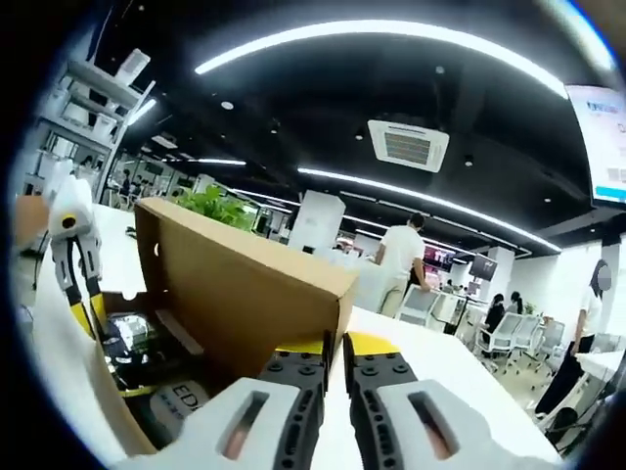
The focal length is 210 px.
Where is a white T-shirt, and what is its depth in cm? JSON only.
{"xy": [403, 242], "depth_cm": 214.1}
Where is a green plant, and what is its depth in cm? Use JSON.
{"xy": [225, 210], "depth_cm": 70.1}
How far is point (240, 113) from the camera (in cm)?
273.3
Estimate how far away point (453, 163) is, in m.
2.400
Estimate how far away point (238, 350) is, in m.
0.182
